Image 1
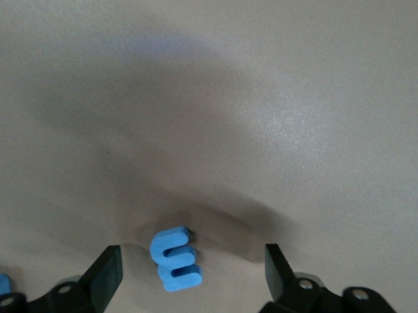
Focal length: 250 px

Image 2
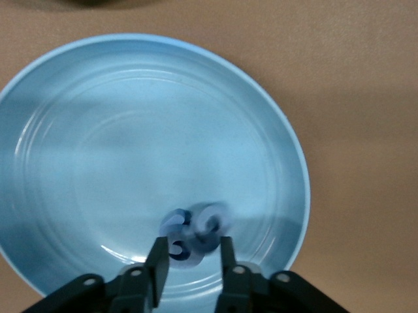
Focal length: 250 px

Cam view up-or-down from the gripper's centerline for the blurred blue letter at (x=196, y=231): Up
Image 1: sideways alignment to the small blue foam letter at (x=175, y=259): Left by 9 millimetres
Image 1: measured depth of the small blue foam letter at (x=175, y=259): 144 millimetres
